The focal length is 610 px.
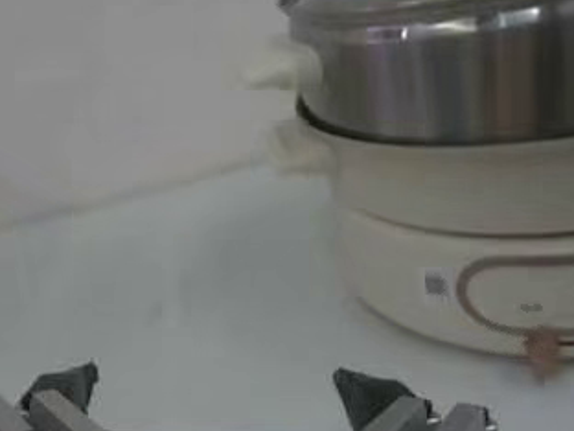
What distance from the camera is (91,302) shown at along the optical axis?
0.533m

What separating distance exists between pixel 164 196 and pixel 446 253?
0.417 m

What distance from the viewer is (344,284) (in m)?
0.492

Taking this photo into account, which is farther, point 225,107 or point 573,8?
point 225,107

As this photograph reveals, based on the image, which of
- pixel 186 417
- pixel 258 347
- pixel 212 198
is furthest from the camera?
pixel 212 198

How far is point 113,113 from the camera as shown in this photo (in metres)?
0.695

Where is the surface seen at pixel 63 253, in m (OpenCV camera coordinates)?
(-0.244, 0.041, 0.632)

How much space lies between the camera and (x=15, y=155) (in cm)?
69.5

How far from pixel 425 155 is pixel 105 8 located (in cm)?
45.5

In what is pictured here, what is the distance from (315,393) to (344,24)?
0.225 metres

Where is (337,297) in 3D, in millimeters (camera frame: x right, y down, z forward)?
(37, 64, 479)

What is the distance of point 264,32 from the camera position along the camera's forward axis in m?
0.687

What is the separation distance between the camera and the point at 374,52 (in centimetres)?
32.5

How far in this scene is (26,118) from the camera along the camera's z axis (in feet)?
2.229

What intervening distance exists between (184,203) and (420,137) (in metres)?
0.393

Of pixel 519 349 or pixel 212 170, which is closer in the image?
pixel 519 349

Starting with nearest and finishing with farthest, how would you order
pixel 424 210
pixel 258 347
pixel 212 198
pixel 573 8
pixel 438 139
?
pixel 573 8, pixel 438 139, pixel 424 210, pixel 258 347, pixel 212 198

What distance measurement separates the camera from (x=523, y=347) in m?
0.374

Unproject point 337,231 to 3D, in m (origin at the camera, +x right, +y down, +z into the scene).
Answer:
(0.035, 0.012, 0.450)

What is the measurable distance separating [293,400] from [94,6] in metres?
0.479

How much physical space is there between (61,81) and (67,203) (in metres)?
0.153

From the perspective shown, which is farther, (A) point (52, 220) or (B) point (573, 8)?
(A) point (52, 220)

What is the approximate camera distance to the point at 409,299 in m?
0.401
